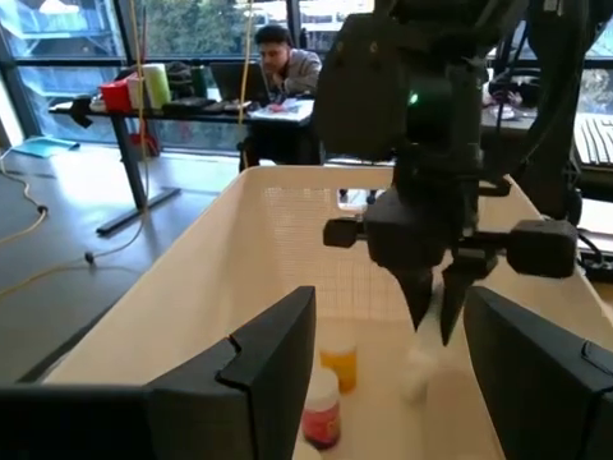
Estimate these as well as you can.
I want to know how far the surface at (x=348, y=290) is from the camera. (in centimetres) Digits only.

50.6

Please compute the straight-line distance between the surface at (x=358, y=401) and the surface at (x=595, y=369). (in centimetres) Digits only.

40.7

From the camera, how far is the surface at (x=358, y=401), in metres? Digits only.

0.432

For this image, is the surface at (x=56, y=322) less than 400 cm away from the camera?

yes

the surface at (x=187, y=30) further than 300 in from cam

no

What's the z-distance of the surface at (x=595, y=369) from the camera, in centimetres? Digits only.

5.9

